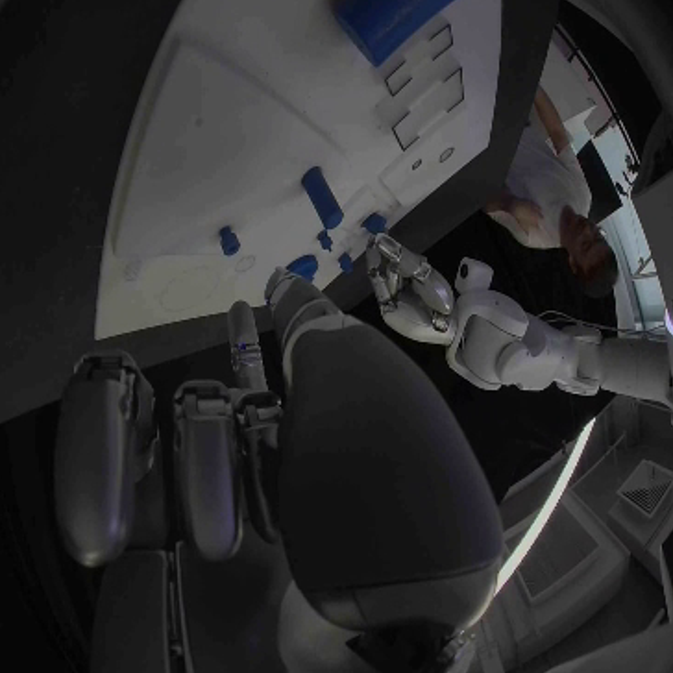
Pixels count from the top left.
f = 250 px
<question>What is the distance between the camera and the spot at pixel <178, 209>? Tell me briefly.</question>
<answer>In this image, the depth of the spot at pixel <178, 209> is roughly 0.123 meters.</answer>
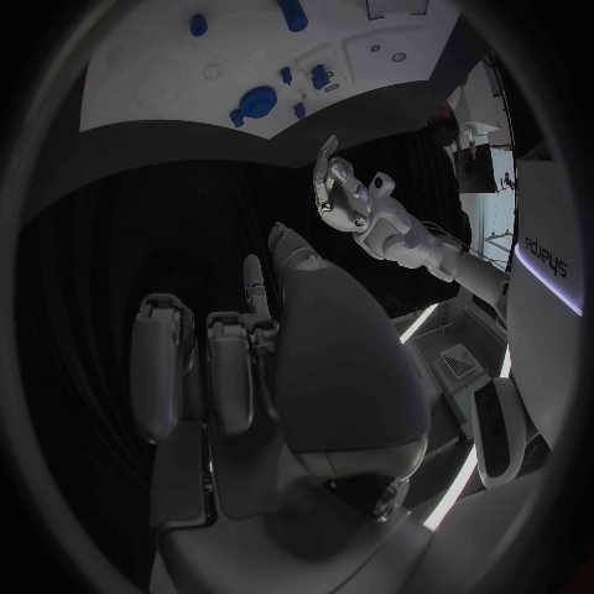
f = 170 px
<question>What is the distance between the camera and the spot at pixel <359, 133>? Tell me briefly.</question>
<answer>In this image, the depth of the spot at pixel <359, 133> is roughly 0.454 meters.</answer>
